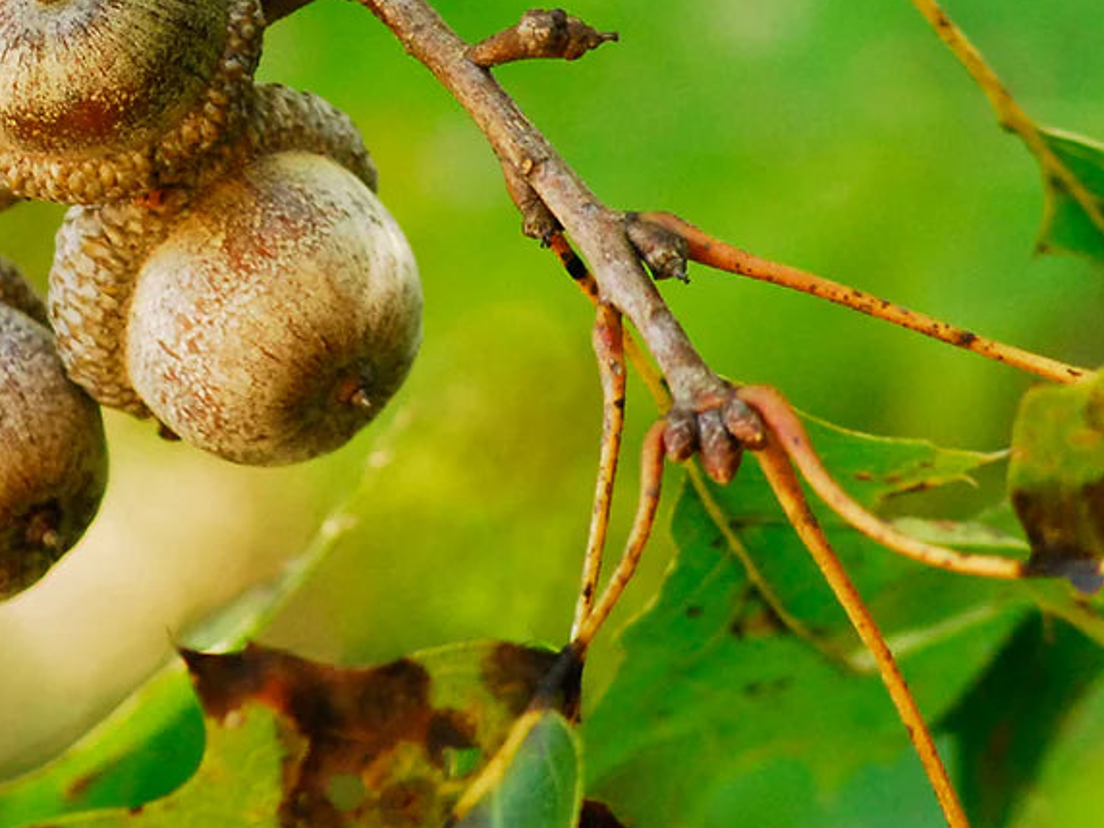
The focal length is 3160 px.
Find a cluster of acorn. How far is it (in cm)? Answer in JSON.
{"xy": [141, 269], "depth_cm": 17.1}
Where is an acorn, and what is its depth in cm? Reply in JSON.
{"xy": [246, 294], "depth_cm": 16.3}
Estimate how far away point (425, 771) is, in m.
0.150
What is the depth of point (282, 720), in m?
0.152
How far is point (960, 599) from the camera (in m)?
0.194
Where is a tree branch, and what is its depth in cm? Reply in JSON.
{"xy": [568, 205], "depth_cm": 14.1}
